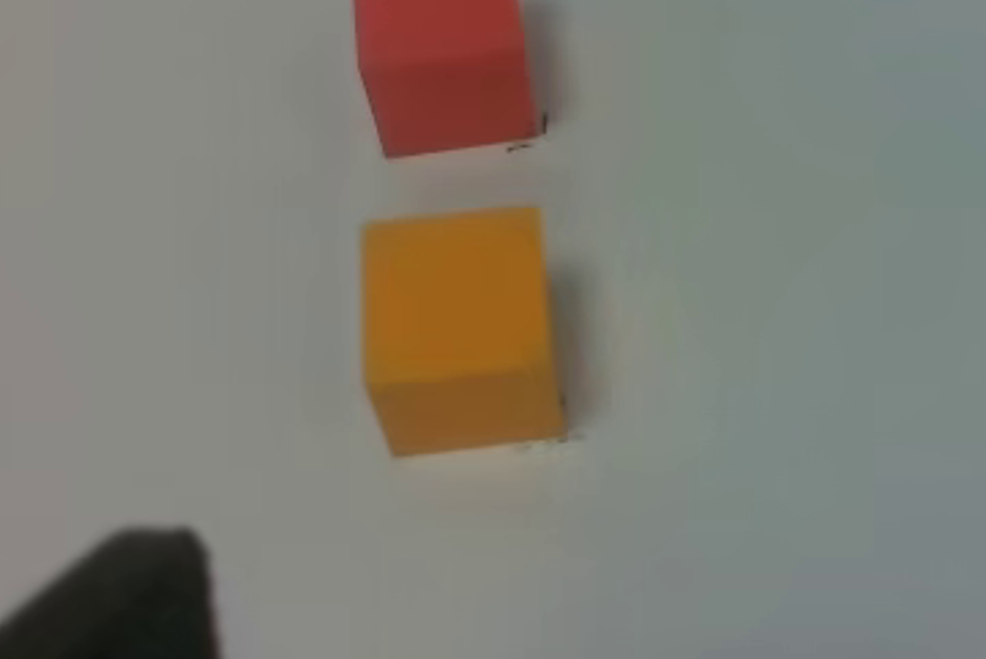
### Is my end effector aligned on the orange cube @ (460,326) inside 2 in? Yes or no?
no

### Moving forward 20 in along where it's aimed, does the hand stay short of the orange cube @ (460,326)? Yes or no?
no

